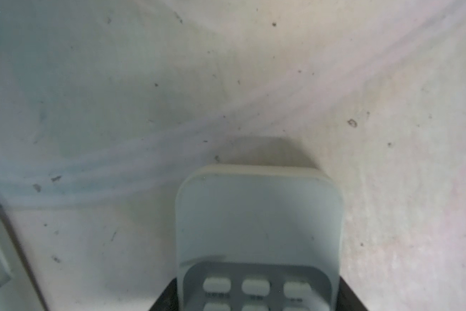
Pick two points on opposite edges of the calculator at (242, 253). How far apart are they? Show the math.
Real size ~ 5.4 cm
Opposite edges: (177, 253), (339, 253)
Size in pixels = 339 - 177 = 162 px
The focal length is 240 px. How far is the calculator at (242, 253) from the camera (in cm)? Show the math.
Distance from the camera = focal length * real size / size in pixels = 240 * 5.4 / 162 = 8.0 cm
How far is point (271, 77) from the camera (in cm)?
8.7
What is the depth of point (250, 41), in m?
0.09
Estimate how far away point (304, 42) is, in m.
0.08
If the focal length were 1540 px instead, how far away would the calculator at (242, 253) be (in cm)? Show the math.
Distance from the camera = focal length * real size / size in pixels = 1540 * 5.4 / 162 = 51.3 cm
